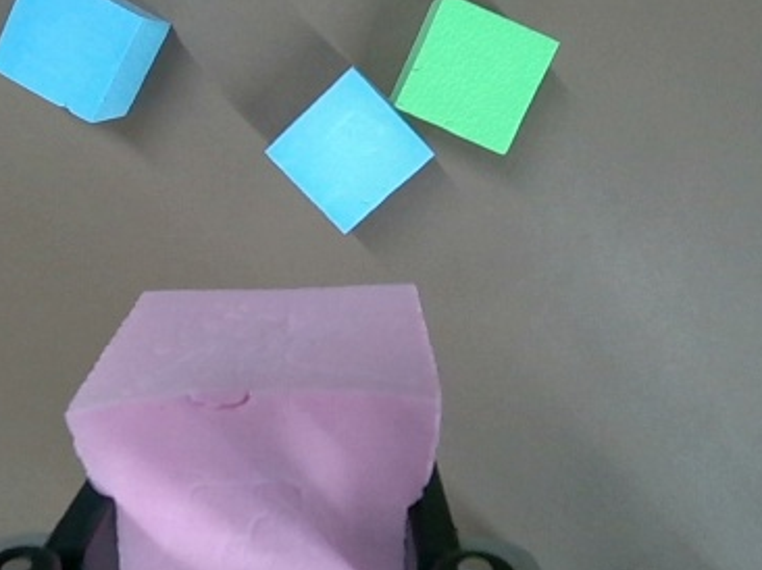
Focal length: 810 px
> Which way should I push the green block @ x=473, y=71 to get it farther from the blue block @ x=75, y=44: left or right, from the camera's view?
right
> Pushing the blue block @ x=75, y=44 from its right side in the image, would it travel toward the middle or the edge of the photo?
the edge
